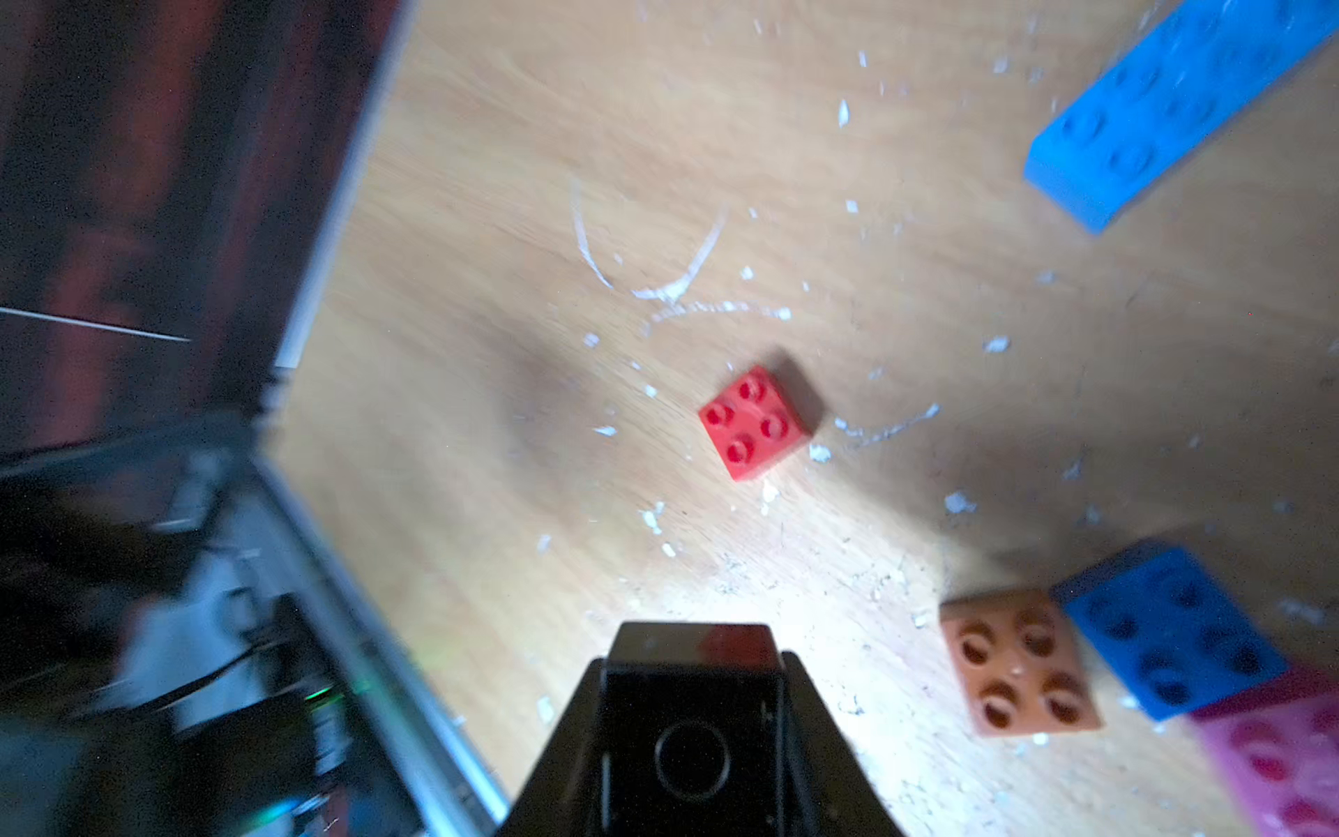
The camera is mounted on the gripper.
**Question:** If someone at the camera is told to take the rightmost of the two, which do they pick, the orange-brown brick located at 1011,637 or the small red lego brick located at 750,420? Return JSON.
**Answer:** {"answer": "the orange-brown brick"}

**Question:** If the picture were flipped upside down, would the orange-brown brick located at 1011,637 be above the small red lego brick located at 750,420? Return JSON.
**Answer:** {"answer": "yes"}

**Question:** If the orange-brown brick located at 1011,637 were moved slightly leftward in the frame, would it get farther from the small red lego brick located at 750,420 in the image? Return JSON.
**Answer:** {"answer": "no"}

